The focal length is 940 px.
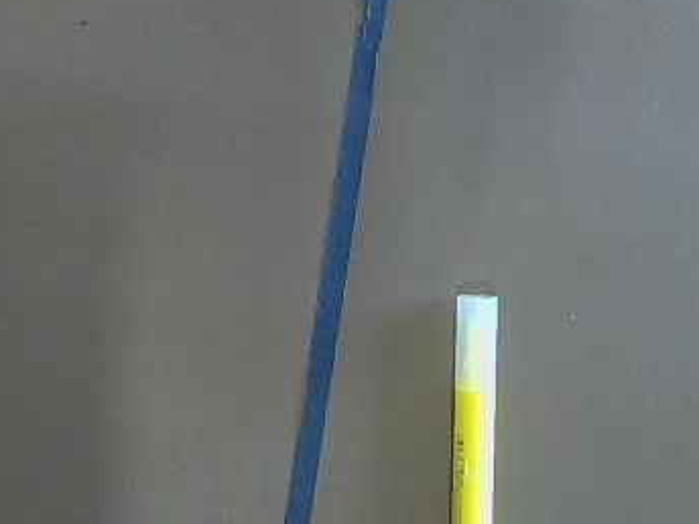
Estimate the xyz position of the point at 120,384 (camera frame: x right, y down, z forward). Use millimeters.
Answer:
(-89, 48, 363)

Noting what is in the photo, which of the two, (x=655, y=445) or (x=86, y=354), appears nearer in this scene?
(x=86, y=354)

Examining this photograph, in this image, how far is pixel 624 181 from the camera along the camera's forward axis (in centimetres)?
37.7

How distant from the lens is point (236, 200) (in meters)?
0.363

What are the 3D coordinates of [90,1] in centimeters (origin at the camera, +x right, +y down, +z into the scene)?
(-9.9, -10.0, 35.2)

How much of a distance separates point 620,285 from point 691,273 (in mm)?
29

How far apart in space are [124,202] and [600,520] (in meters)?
0.227

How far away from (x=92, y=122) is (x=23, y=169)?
32 mm

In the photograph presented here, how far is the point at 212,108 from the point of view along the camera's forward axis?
35.9 cm

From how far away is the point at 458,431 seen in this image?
1.224 ft

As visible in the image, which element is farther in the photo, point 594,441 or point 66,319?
point 594,441

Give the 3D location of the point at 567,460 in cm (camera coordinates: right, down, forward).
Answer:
(8.6, 7.8, 38.3)

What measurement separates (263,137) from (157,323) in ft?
0.274

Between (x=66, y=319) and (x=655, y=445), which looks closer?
(x=66, y=319)

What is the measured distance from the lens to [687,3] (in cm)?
37.5

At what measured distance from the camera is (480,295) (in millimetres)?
375

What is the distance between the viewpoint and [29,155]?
0.354m

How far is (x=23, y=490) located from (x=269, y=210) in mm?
145

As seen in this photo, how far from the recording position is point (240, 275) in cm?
36.5

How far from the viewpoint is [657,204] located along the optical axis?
379 mm

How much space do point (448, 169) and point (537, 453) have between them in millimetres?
118
